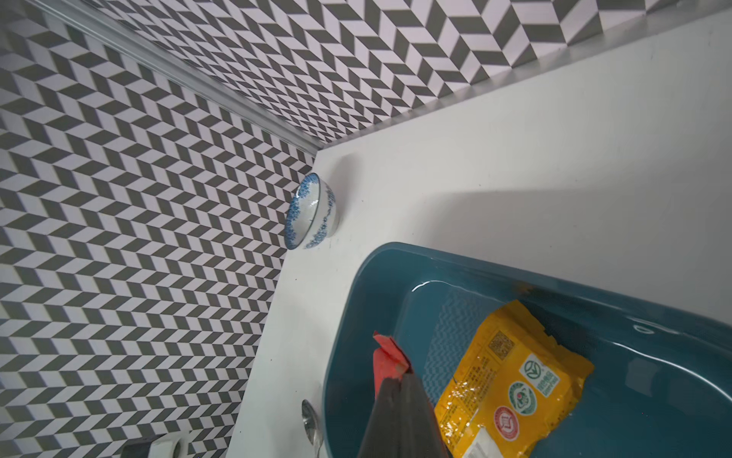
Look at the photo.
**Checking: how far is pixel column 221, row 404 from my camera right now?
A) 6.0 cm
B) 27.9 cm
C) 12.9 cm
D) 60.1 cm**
D)

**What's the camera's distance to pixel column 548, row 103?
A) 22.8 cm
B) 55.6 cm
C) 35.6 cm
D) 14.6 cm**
A)

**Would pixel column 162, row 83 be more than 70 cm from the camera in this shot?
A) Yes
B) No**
B)

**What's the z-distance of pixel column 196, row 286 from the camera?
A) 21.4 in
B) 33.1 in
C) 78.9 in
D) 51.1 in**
A)

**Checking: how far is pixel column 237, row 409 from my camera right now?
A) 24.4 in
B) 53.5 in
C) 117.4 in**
A)

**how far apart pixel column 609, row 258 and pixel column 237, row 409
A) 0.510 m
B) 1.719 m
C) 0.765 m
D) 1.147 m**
C)

